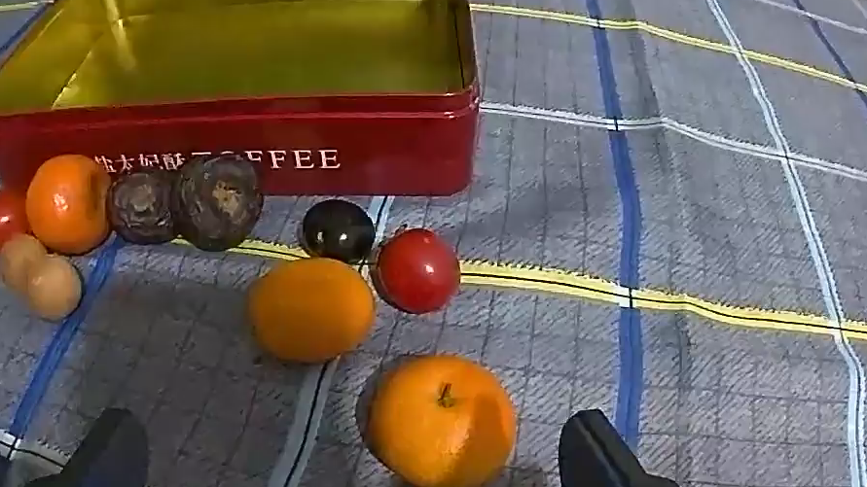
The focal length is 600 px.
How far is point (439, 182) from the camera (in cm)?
24.6
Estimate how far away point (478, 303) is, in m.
0.215
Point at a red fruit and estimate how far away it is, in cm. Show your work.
Location: (417, 267)
Opposite edges: (383, 244), (448, 299)
Size in the image = √((448 − 383)² + (299 − 244)²) = 85 px
Actual size ≈ 2.9 cm
Depth = focal length × actual size ÷ size in the image = 600 × 2.9 ÷ 85 = 20.5 cm
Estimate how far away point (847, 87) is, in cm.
30.1
